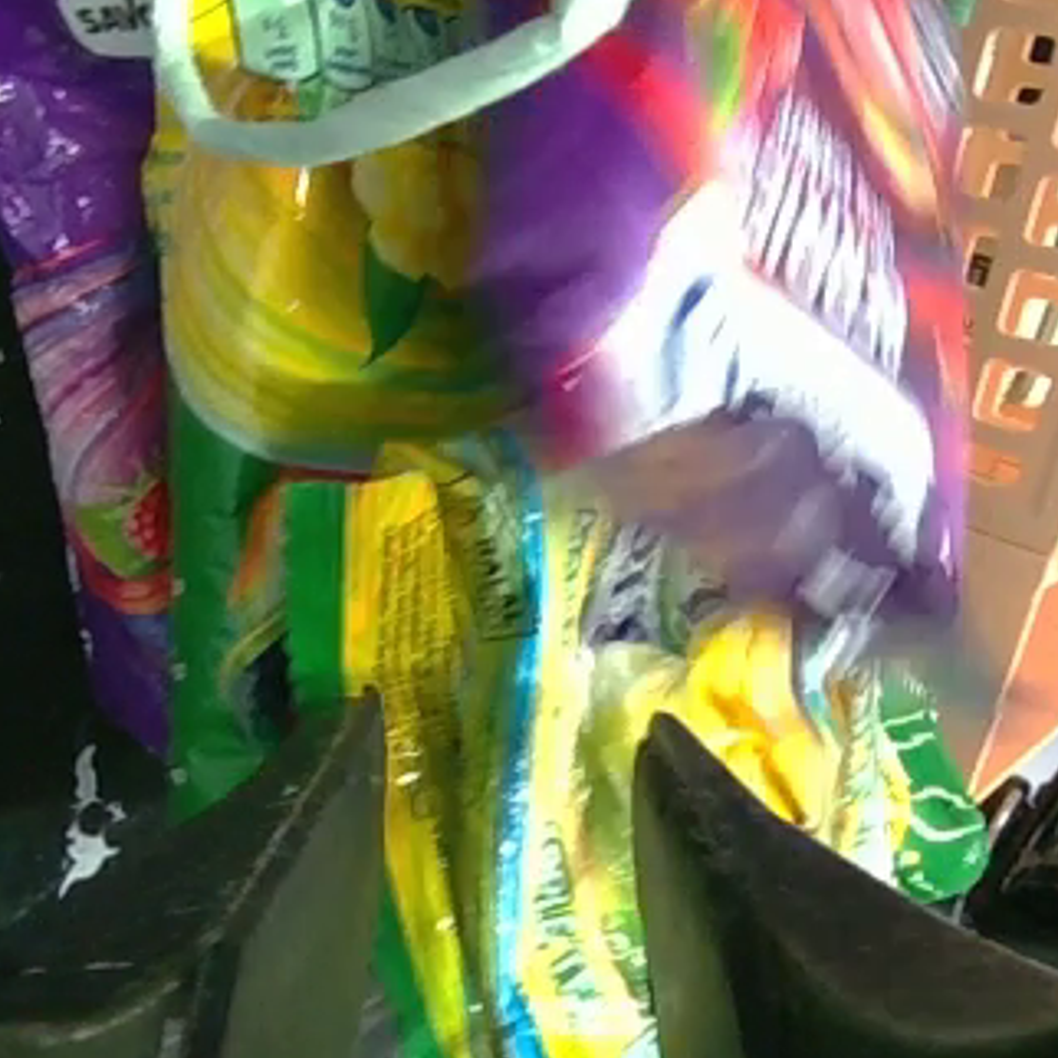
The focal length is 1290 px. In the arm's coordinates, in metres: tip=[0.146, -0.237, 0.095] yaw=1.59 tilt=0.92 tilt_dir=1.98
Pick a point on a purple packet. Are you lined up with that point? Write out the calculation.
Purple packet: pixel (21, 18)
Going straight down, the gripper lands at: (485, 724)
Gap right in the picture ≈ -0.004 m
Gap up in the picture ≈ 0.071 m
Picture right, in the arm's axes = (cos(yaw), sin(yaw)) = (cos(1.59), sin(1.59)) = (-0.019, 1.000)
Picture up, in the arm's axes = (-sin(yaw), cos(yaw)) = (-1.000, -0.019)
Move = gap right × picture right + gap up × picture up = -0.004 × (-0.019, 1.000) + 0.071 × (-1.000, -0.019) = (-0.071, -0.005) m
New position = tip + move = (0.146, -0.237) + (-0.071, -0.005) = (0.075, -0.242) m
Distance to move = √((-0.071)² + (-0.005)²) = 0.071 m
Lined up (within 0.02 m)? 0.071 ≥ 0.02, so no
